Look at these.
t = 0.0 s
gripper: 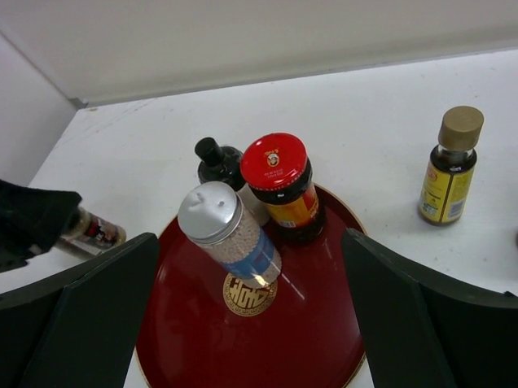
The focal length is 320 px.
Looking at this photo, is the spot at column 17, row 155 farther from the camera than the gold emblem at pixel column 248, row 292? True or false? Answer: True.
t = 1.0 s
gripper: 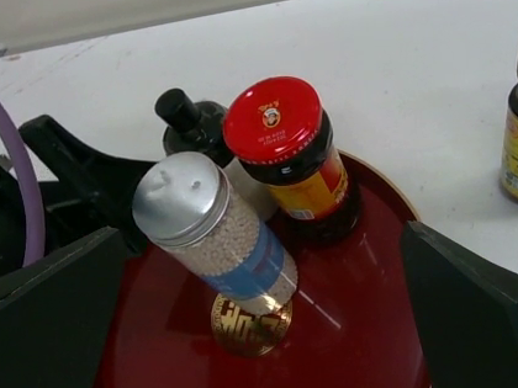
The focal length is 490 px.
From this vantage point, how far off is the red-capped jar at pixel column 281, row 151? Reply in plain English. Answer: The range from the camera to the red-capped jar at pixel column 281, row 151 is 11.5 in.
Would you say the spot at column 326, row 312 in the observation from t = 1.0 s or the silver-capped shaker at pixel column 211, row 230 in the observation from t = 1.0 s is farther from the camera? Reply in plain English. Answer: Of the spot at column 326, row 312 in the observation from t = 1.0 s and the silver-capped shaker at pixel column 211, row 230 in the observation from t = 1.0 s, the one farther from the camera is the spot at column 326, row 312 in the observation from t = 1.0 s.
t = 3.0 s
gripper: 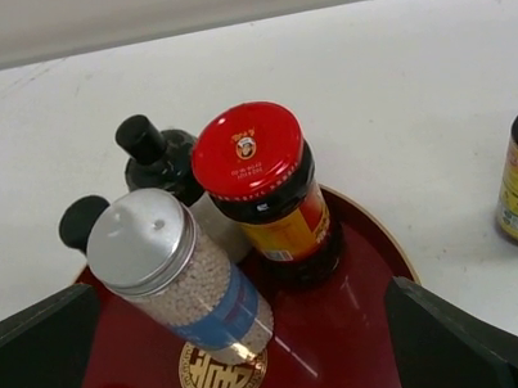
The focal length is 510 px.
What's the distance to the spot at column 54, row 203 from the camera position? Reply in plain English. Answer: The distance between the lens and the spot at column 54, row 203 is 20.8 in.
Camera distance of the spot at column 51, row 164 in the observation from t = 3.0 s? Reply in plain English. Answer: The distance from the camera to the spot at column 51, row 164 in the observation from t = 3.0 s is 22.4 in.
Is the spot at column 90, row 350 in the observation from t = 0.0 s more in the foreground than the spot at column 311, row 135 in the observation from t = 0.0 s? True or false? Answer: True.
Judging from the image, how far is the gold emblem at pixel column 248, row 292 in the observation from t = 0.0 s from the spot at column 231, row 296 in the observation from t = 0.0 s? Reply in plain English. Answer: A straight line from the gold emblem at pixel column 248, row 292 in the observation from t = 0.0 s to the spot at column 231, row 296 in the observation from t = 0.0 s would be 0.9 in long.
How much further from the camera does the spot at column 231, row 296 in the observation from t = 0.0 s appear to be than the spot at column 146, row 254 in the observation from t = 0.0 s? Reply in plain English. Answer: The spot at column 231, row 296 in the observation from t = 0.0 s sits deeper in the scene than the spot at column 146, row 254 in the observation from t = 0.0 s, by 10.2 in.
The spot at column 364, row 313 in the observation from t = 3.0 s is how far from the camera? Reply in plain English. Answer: The estimated depth of the spot at column 364, row 313 in the observation from t = 3.0 s from the camera is 13.8 in.
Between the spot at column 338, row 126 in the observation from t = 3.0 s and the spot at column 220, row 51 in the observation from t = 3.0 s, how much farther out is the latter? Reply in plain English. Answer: How much farther the spot at column 220, row 51 in the observation from t = 3.0 s is than the spot at column 338, row 126 in the observation from t = 3.0 s from the camera: 4.6 in.
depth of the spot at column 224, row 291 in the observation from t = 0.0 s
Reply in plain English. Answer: Along the camera's viewing axis, the spot at column 224, row 291 in the observation from t = 0.0 s is 15.6 in out.
